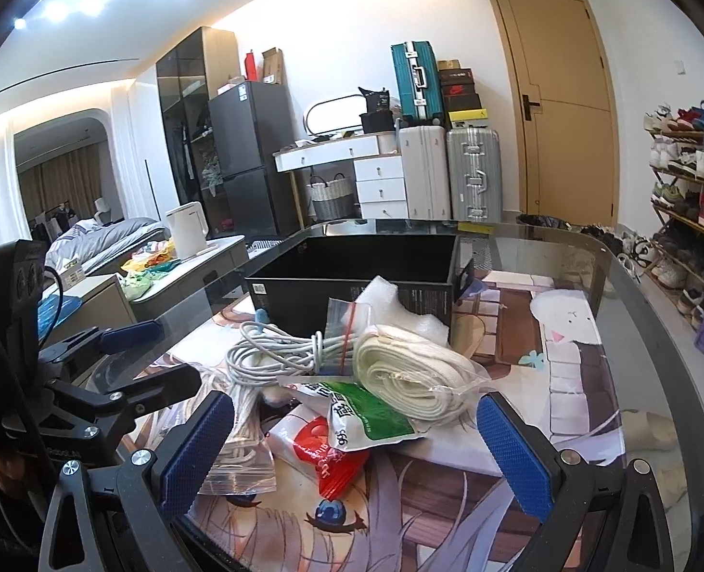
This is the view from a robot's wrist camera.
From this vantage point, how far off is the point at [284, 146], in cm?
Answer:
232.9 centimetres
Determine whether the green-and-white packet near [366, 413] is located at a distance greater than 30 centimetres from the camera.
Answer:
no
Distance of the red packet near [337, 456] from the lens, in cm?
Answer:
13.5 centimetres
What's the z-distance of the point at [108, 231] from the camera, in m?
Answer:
1.613 metres
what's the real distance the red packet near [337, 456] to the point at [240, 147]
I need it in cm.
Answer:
255.5 centimetres
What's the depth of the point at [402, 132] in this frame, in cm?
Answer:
173.1 centimetres
